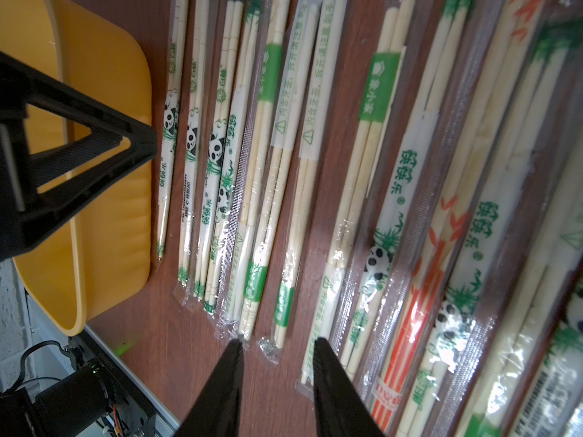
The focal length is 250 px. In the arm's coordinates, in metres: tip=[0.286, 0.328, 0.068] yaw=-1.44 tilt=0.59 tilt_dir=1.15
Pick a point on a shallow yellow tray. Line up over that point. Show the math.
Shallow yellow tray: at (86, 269)
Going straight down, the gripper lands at: (330, 298)
Gap right in the picture ≈ -0.163 m
Gap up in the picture ≈ 0.001 m
Picture right, in the arm's axes = (cos(yaw), sin(yaw)) = (cos(-1.44), sin(-1.44)) = (0.130, -0.991)
Picture up, in the arm's axes = (-sin(yaw), cos(yaw)) = (0.991, 0.130)
Move = gap right × picture right + gap up × picture up = -0.163 × (0.130, -0.991) + 0.001 × (0.991, 0.130) = (-0.020, 0.162) m
Goal = tip + move = (0.286, 0.328) + (-0.020, 0.162) = (0.266, 0.490) m
Length of the move = √((-0.020)² + 0.162²) = 0.163 m
Lined up before moving (within 0.02 m)? 0.163 ≥ 0.02, so no
